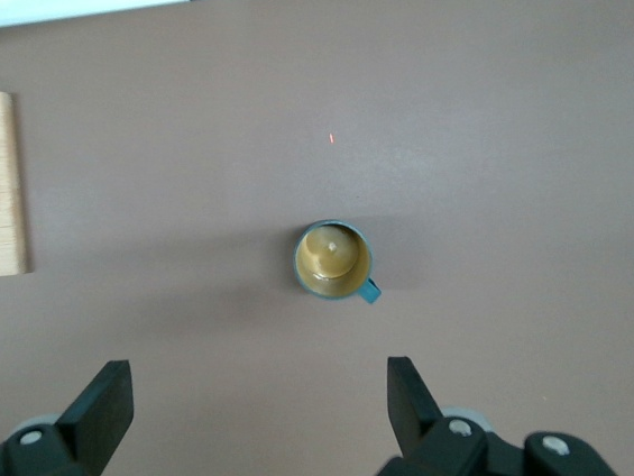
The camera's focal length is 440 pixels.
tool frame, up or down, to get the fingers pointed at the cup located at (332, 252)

down

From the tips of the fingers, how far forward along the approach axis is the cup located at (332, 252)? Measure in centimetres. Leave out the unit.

37.2

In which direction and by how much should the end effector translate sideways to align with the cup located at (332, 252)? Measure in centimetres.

right: 6.8

